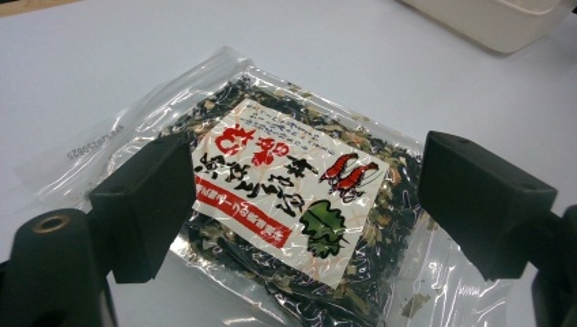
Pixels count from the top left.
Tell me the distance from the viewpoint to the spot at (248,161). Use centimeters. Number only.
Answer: 19.4
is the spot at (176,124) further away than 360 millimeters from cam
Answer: No.
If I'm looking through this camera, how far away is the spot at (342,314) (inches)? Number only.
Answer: 5.6
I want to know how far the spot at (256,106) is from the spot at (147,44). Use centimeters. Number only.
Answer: 14.6
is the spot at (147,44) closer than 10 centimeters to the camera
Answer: No.
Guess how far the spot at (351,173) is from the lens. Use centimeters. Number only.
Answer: 19.8
